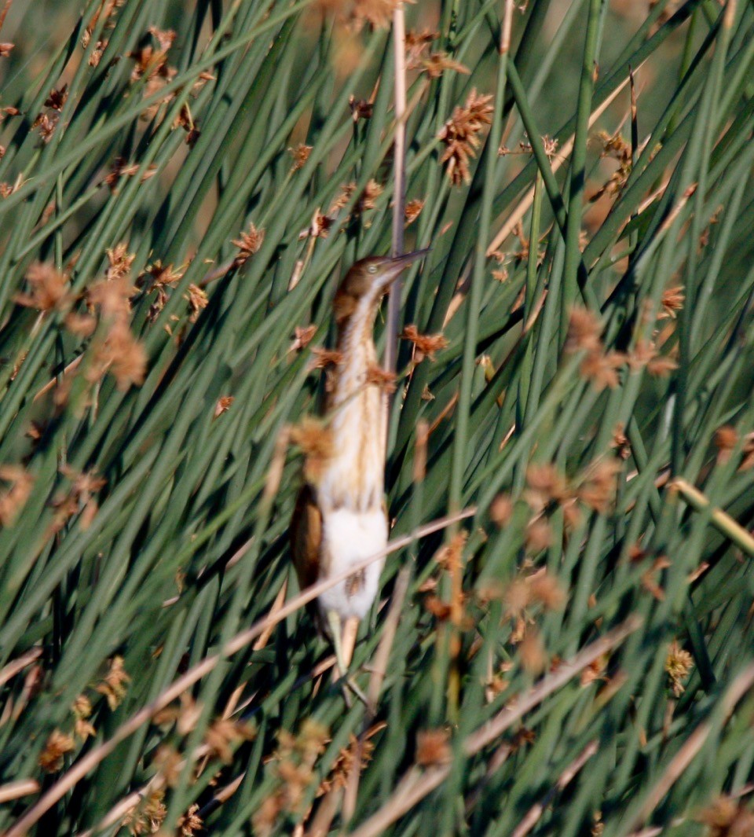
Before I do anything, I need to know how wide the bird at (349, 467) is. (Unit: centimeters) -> 5.7
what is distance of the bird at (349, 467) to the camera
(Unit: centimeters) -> 119.3
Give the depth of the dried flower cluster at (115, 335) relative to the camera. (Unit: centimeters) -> 89.3
